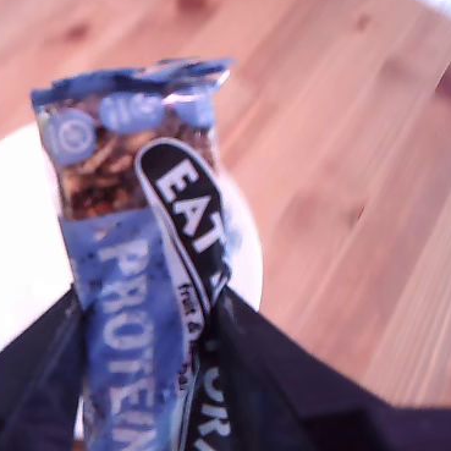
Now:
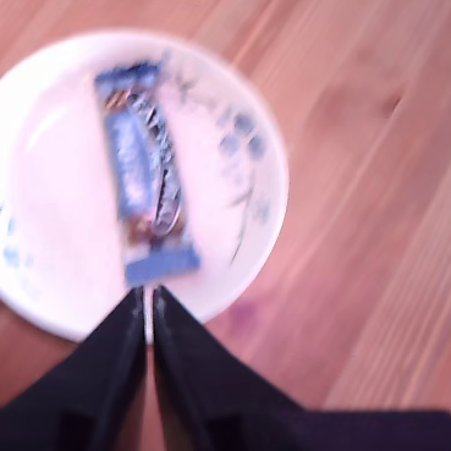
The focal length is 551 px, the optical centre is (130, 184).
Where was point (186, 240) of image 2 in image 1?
hidden
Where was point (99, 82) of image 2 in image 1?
hidden
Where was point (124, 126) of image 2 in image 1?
hidden
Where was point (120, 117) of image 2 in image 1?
hidden
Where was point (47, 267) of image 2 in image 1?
hidden
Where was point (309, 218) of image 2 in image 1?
[279, 315]
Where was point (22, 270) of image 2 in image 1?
out of view
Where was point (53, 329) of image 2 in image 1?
hidden
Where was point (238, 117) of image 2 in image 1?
hidden
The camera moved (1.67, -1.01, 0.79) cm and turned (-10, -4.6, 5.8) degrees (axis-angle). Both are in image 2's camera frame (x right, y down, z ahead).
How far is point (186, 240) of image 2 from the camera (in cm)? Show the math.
Same point in image 1: hidden, so can't triangulate
Depth by eye ≈ 33.7 cm
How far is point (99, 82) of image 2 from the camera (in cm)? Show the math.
Same point in image 1: hidden, so can't triangulate
Depth by eye ≈ 35.8 cm
